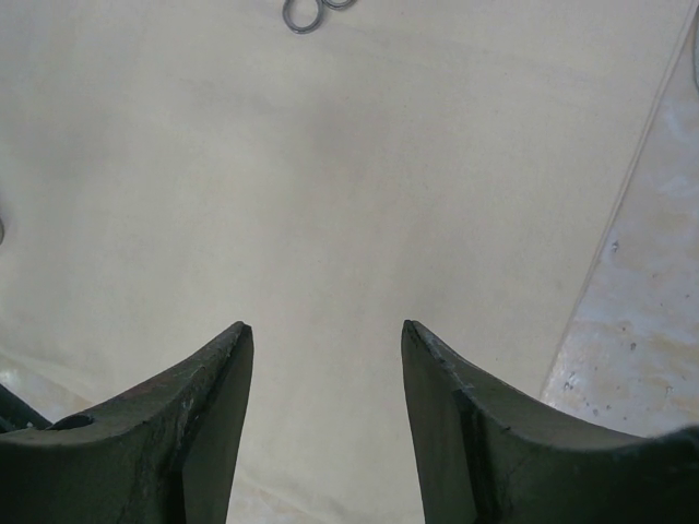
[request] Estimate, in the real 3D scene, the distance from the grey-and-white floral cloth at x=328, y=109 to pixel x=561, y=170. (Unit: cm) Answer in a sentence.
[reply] I can't tell, because I don't see any grey-and-white floral cloth.
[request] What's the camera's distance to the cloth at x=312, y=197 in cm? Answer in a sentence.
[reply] The cloth at x=312, y=197 lies at roughly 30.1 centimeters from the camera.
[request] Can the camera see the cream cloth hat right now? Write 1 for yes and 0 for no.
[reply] 0
